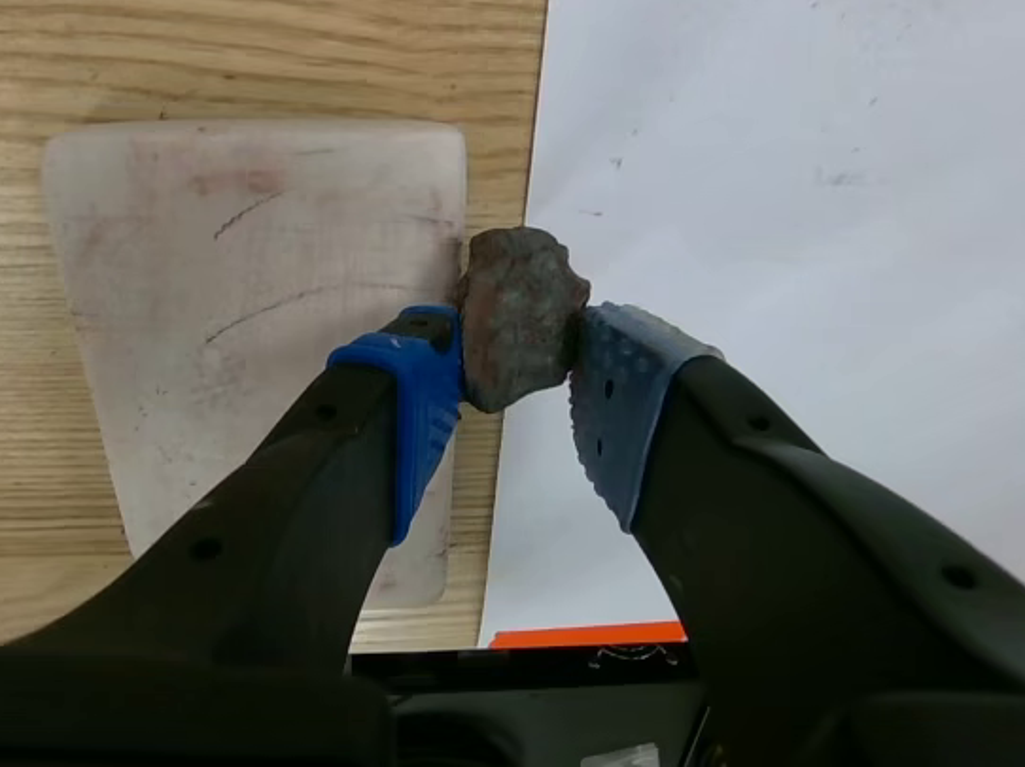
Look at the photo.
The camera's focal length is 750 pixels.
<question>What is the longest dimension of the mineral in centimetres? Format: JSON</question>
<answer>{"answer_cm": 3.0}</answer>
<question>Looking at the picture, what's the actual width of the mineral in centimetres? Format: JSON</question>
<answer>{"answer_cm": 2.1}</answer>
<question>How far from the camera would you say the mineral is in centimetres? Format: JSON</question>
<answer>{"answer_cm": 12.6}</answer>
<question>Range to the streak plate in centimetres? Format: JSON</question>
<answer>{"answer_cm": 11.4}</answer>
